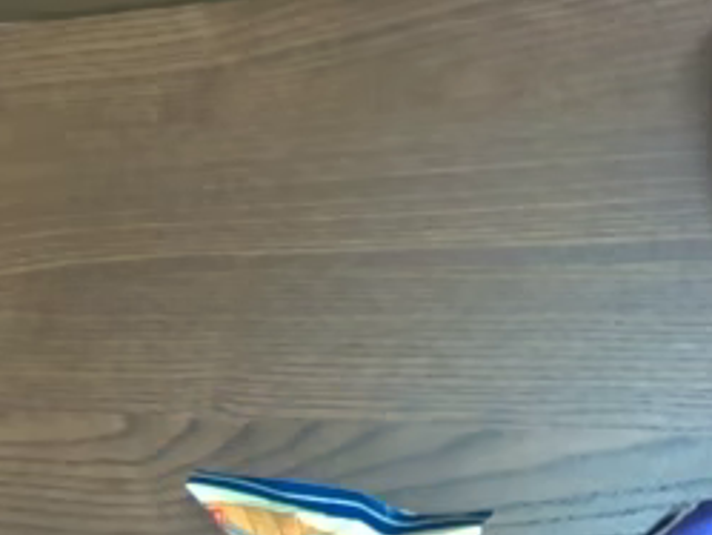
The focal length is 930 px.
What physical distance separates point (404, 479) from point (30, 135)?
306 millimetres

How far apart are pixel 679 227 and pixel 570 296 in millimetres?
58

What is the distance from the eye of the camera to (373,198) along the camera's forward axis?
1.658 ft

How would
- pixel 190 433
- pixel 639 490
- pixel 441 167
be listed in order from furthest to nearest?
pixel 441 167, pixel 190 433, pixel 639 490

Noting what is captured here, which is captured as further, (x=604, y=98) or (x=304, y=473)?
(x=604, y=98)

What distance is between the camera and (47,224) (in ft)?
1.734

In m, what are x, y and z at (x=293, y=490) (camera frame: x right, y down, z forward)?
(-0.028, 0.098, 0.404)

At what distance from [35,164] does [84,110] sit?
4.4 centimetres

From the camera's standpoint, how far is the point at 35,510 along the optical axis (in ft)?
1.520

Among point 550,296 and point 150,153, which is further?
point 150,153

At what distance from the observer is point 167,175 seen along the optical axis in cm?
52.9

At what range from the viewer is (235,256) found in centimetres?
50.4

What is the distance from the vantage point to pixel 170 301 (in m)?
0.499

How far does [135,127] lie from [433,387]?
9.16 inches

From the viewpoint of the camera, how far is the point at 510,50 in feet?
1.730

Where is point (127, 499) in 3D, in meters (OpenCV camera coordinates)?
(-0.117, 0.119, 0.460)

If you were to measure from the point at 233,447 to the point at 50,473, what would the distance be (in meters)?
0.102

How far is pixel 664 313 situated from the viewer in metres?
0.464

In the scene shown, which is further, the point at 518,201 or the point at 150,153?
the point at 150,153

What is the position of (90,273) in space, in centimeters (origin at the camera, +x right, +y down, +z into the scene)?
(-15.0, 0.3, 51.3)

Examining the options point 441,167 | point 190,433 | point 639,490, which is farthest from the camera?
point 441,167

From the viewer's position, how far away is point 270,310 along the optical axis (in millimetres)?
490

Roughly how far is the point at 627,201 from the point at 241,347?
200 mm
